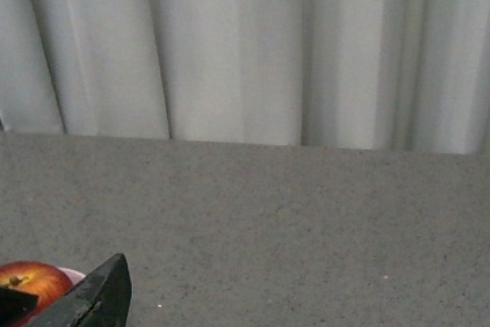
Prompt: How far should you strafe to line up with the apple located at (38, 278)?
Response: 8 in left, approximately.

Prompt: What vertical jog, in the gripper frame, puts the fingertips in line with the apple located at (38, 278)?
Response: Go 9 in down.

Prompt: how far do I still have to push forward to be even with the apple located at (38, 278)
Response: 9 in more.

